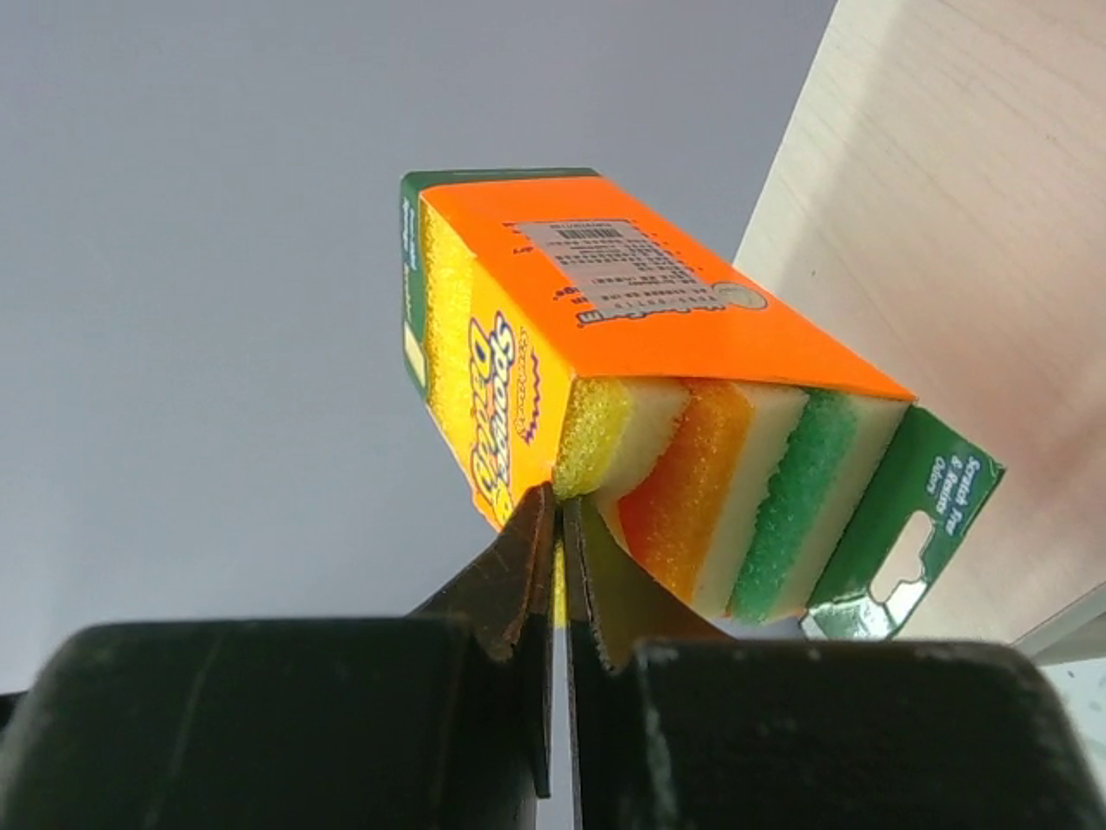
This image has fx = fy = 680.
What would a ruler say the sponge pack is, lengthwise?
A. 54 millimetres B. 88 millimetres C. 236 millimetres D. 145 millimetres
D
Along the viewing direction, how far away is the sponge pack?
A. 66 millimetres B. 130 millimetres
B
